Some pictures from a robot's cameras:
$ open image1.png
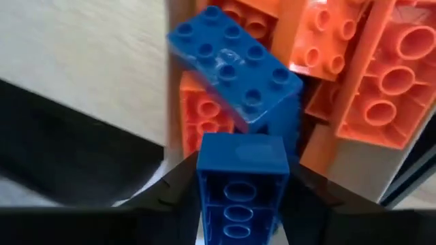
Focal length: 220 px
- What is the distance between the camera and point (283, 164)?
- 7.8 cm
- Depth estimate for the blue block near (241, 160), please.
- 8.1 cm
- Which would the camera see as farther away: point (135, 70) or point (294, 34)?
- point (135, 70)
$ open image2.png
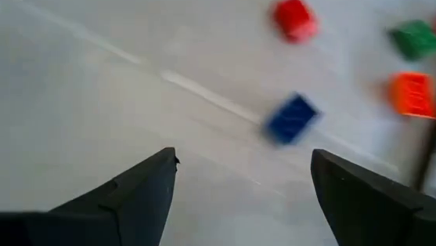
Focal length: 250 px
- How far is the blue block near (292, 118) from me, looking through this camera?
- 25.1 cm
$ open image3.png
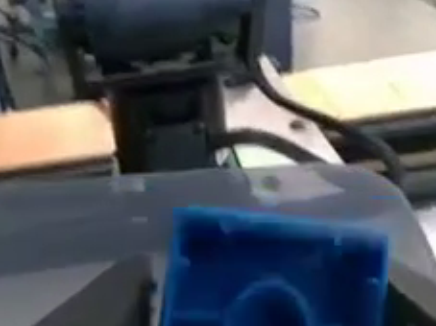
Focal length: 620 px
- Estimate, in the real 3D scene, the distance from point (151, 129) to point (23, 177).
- 12.6 cm
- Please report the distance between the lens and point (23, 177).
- 36.5 cm
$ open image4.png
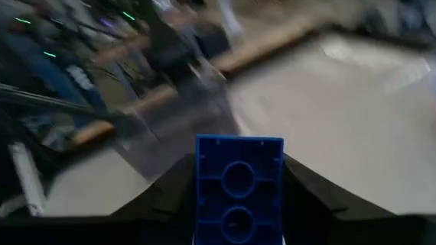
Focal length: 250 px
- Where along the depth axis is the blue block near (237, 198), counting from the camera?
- 8.6 cm
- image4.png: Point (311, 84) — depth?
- 46.5 cm
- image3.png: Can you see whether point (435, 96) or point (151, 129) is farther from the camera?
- point (435, 96)
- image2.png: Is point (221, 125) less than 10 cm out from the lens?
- no
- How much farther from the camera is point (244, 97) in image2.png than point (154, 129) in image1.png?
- 4.5 cm
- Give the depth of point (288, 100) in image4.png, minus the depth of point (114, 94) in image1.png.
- 23.0 cm
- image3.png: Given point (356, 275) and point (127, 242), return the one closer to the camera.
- point (356, 275)
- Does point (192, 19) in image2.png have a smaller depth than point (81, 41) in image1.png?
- no
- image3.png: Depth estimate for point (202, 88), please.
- 27.3 cm
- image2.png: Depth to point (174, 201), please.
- 24.8 cm
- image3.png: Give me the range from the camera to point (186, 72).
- 25.8 cm
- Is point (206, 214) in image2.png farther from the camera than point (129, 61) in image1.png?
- yes
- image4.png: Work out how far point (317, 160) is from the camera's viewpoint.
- 32.2 cm
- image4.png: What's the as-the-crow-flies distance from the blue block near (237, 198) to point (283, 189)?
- 1.7 cm
